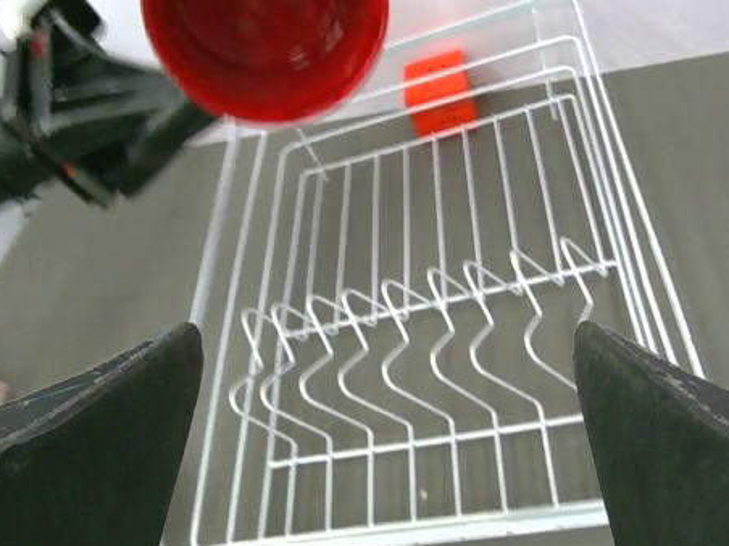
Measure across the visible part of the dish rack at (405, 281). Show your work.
Actual size ≈ 41.4 cm
Edge pixels: (196, 300), (660, 251)
Apparent size = √((660 - 196)² + (300 - 251)²) = 467 px
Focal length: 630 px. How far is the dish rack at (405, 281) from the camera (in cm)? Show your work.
Distance from the camera = focal length · actual size / apparent size = 630 · 41.4 / 467 = 55.9 cm
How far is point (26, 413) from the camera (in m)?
0.090
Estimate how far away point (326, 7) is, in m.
0.304
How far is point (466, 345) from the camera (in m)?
0.479
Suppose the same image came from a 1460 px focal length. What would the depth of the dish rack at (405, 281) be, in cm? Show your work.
Distance from the camera = focal length · actual size / apparent size = 1460 · 41.4 / 467 = 129.4 cm
